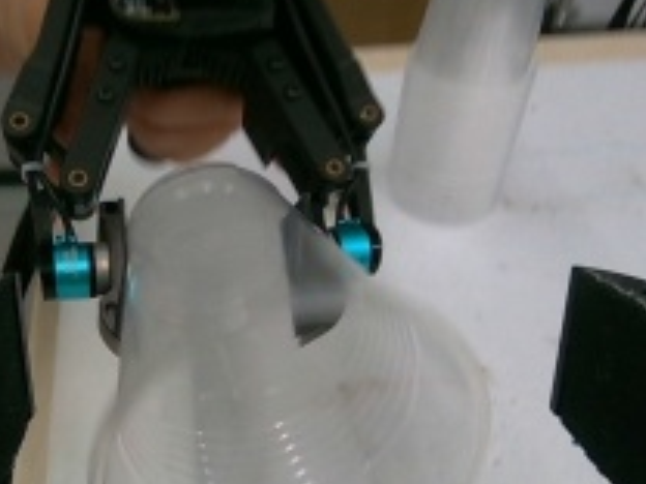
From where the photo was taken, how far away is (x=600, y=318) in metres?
0.10

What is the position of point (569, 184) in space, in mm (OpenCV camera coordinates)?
(158, -37, 473)

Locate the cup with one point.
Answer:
(293, 429)

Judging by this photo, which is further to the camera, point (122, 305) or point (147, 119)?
point (147, 119)

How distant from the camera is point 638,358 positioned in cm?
8.8

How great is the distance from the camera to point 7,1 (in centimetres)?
26.1

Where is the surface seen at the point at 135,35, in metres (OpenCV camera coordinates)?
(-0.055, -0.060, 0.193)

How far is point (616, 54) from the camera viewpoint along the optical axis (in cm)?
63.7

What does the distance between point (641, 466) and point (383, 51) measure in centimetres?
57.1

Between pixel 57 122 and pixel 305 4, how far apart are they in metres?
0.08

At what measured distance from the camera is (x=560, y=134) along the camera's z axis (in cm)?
52.2

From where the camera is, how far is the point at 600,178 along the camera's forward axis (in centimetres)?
48.3

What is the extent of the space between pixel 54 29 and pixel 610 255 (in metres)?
0.34

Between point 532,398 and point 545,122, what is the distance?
269 mm

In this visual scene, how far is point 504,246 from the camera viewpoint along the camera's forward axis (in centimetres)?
41.8

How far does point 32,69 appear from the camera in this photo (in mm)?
175

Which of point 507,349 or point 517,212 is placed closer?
point 507,349

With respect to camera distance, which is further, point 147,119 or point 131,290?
point 147,119
